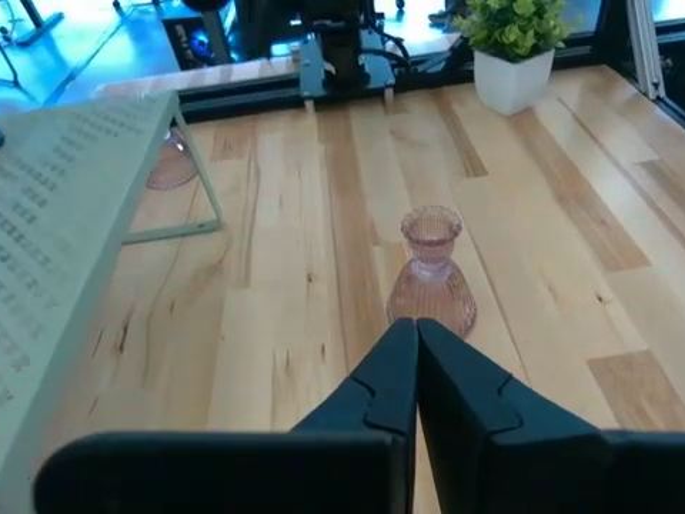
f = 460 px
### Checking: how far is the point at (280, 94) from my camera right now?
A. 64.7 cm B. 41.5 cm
A

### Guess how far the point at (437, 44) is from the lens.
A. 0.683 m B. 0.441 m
A

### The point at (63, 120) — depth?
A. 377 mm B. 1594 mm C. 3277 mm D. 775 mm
A

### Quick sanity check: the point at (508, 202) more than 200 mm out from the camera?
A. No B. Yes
B

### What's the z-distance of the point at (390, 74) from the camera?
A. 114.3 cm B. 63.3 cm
B

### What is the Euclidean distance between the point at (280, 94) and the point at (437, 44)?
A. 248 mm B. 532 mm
A

